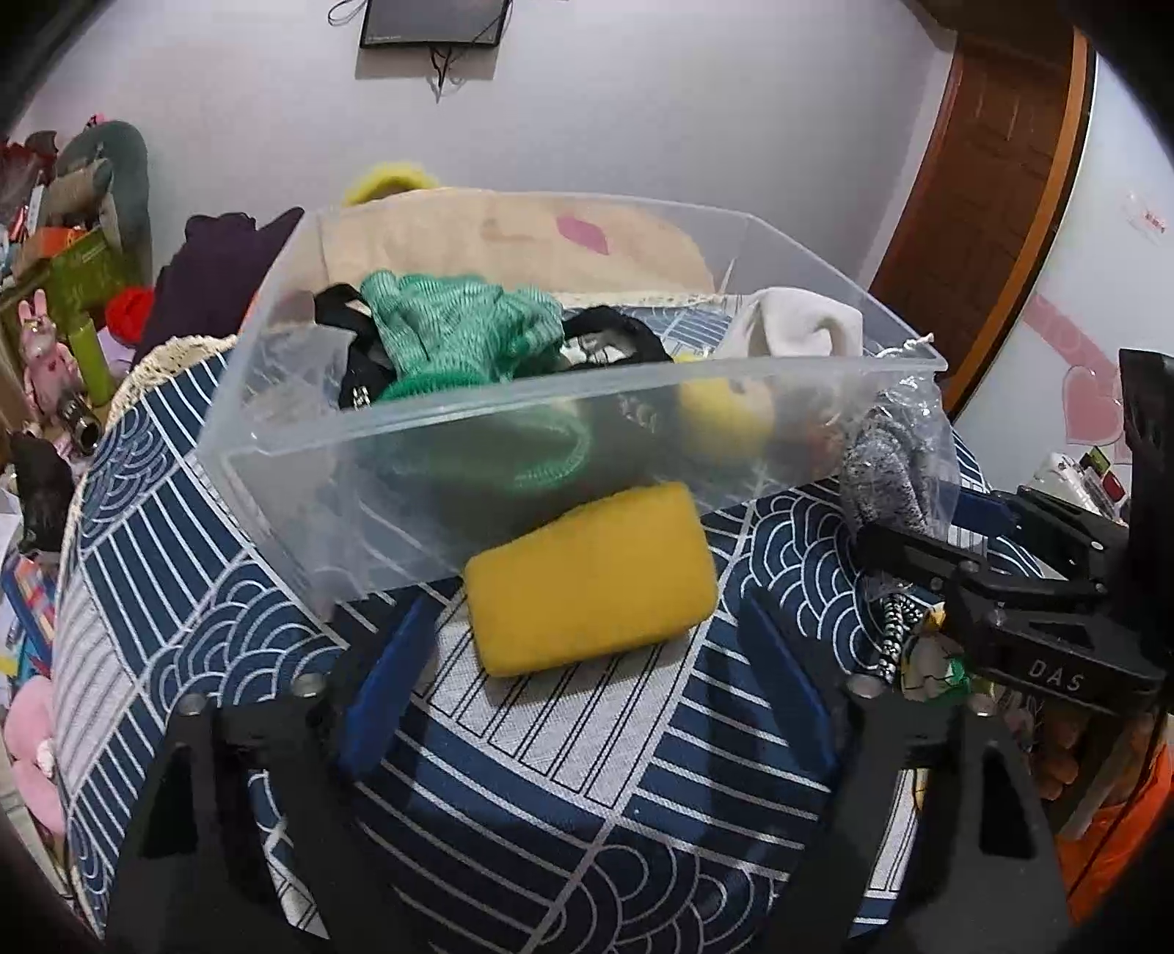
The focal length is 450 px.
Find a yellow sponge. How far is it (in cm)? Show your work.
Location: (591, 583)
Endpoints: (567, 513), (608, 654)
Size in the image = √((608 − 567)² + (654 − 513)²) = 147 px
Real size ≈ 3.7 cm
Distance from the camera = focal length × real size ÷ size in the image = 450 × 3.7 ÷ 147 = 11.3 cm
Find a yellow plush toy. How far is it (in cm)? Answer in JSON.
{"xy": [723, 418], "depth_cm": 11.7}
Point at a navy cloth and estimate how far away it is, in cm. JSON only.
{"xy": [587, 792], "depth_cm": 10.0}
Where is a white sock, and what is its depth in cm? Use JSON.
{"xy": [799, 323], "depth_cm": 17.0}
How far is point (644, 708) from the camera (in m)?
0.12
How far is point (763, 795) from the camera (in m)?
0.10
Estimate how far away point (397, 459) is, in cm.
8.5
